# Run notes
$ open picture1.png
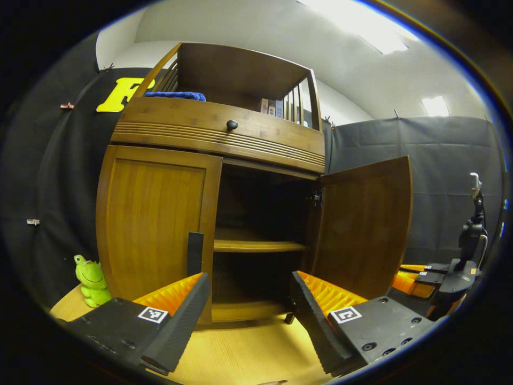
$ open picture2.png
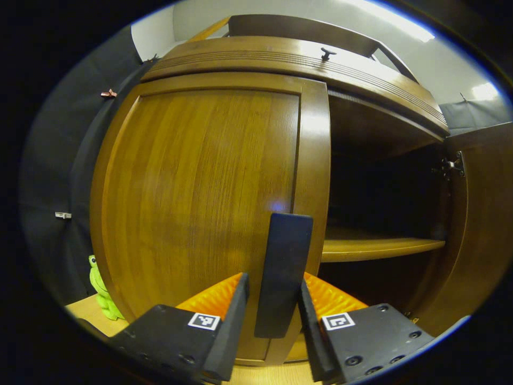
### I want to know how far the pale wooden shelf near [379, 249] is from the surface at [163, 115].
Close to 0.319 meters.

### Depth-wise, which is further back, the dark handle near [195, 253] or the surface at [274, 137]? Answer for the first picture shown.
The surface at [274, 137] is further away.

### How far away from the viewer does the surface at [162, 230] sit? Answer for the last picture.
Roughly 0.148 meters.

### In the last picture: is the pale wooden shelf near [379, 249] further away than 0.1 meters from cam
yes

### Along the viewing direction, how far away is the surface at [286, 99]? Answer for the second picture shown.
The camera is 0.156 meters from the surface at [286, 99].

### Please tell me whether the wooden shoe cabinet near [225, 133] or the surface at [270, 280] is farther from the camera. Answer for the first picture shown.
The surface at [270, 280].

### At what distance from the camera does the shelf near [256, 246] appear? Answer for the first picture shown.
Roughly 0.411 meters.

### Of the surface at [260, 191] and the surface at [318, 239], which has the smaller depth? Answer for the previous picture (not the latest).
The surface at [318, 239] is the nearer one.

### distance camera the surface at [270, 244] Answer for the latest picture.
0.110 meters or so.

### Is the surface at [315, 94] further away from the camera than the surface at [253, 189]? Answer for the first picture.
no

